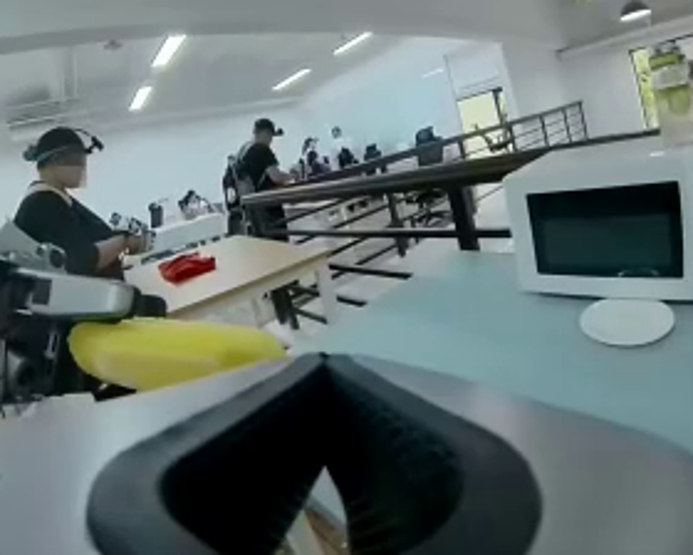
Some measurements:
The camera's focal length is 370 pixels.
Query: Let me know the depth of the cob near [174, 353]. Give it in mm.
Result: 204
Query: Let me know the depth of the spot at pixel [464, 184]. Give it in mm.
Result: 1108
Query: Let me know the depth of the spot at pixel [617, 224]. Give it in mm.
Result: 558
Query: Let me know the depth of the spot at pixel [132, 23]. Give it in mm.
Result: 1542
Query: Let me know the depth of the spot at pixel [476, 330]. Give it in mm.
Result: 702
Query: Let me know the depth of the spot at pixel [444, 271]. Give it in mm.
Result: 1026
